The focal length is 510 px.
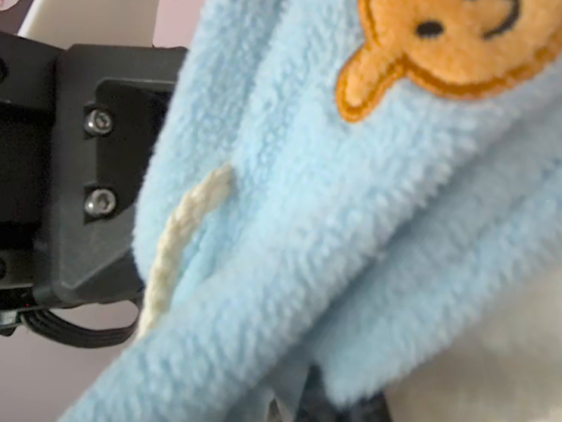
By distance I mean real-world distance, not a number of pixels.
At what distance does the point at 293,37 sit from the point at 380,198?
29 mm

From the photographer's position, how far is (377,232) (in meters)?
0.069

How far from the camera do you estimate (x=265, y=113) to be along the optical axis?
3.26 inches

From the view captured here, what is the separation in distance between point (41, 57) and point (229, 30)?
0.089 meters

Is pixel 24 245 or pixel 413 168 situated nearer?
pixel 413 168

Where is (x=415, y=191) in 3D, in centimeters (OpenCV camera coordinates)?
(1.8, -0.3, 6.7)

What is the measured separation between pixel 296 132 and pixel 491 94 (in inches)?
1.20

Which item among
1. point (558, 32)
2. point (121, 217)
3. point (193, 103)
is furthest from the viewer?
point (121, 217)

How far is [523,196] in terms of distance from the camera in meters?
0.069

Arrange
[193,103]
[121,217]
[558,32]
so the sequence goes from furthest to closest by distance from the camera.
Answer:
[121,217] → [193,103] → [558,32]

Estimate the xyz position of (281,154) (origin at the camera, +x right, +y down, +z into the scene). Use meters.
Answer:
(0.000, -0.009, 0.082)

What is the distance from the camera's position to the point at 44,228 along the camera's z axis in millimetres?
150

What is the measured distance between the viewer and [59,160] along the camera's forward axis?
5.84 inches

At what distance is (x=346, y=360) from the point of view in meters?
0.081

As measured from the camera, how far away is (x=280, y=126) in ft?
0.269

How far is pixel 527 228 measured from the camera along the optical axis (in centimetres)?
6.9

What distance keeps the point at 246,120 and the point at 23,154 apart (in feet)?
0.297

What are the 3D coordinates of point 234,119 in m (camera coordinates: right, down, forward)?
(-0.008, -0.015, 0.087)

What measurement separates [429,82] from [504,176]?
0.053ft

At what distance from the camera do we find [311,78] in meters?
0.078

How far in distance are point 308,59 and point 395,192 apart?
0.025m

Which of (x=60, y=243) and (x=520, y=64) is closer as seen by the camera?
(x=520, y=64)

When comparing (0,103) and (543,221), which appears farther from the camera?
(0,103)
